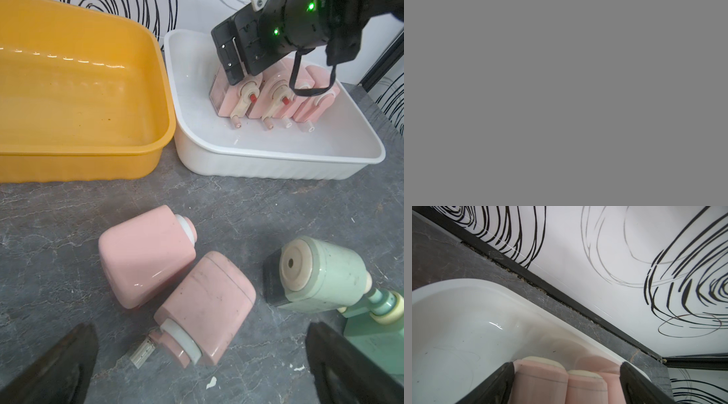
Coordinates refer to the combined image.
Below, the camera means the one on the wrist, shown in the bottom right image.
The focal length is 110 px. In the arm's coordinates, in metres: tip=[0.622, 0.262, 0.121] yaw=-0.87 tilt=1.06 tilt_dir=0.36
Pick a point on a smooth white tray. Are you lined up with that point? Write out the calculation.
Smooth white tray: at (480, 317)
Going straight down, the gripper lands at: (560, 367)
Error right in the image ~ -0.083 m
Error up in the image ~ 0.052 m
Image right, in the arm's axes = (cos(yaw), sin(yaw)) = (cos(-0.87), sin(-0.87)) = (0.645, -0.764)
Image up, in the arm's axes = (-sin(yaw), cos(yaw)) = (0.764, 0.645)
Move = error right * image right + error up * image up = -0.083 * (0.645, -0.764) + 0.052 * (0.764, 0.645) = (-0.014, 0.097) m
New position = tip + move = (0.622, 0.262) + (-0.014, 0.097) = (0.608, 0.359) m
Length of the move = sqrt((-0.014)**2 + 0.097**2) = 0.098 m
Lined up (within 0.02 m)? 0.098 >= 0.02, so no
